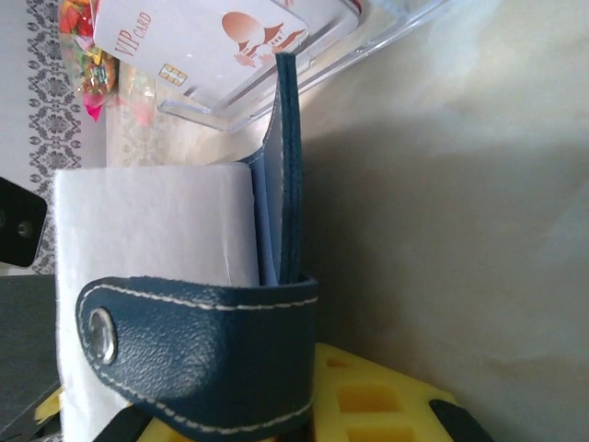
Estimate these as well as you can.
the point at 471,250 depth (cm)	6.7
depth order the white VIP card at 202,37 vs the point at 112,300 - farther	white VIP card at 202,37
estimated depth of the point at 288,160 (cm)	6.6
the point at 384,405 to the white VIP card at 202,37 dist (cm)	10.9
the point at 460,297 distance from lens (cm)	6.9
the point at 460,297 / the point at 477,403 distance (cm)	1.9
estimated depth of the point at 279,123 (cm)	6.9
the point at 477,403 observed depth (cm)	6.7
